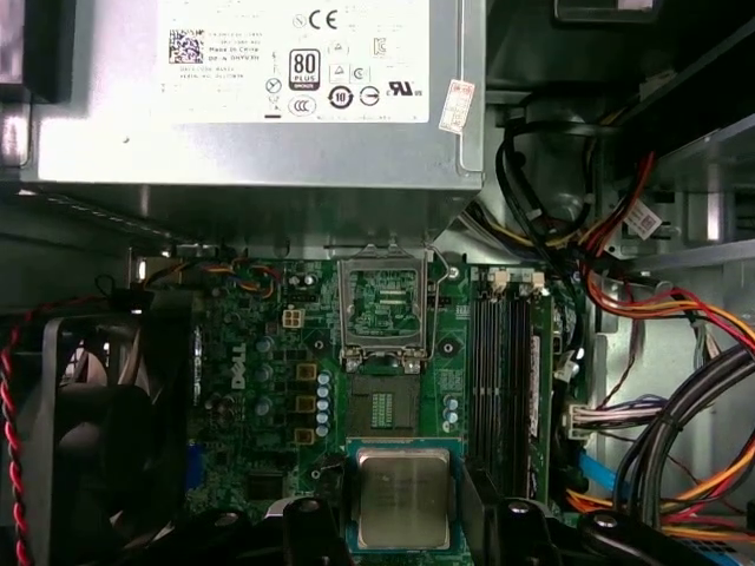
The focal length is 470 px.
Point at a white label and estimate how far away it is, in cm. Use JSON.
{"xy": [294, 58], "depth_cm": 13.2}
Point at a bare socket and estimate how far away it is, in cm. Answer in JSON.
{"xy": [381, 408], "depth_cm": 26.9}
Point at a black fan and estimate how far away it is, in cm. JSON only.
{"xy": [83, 448], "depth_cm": 15.6}
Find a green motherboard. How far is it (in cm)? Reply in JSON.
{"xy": [254, 354], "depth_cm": 27.2}
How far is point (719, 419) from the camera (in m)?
0.285
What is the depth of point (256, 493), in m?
0.268
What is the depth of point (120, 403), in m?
0.168
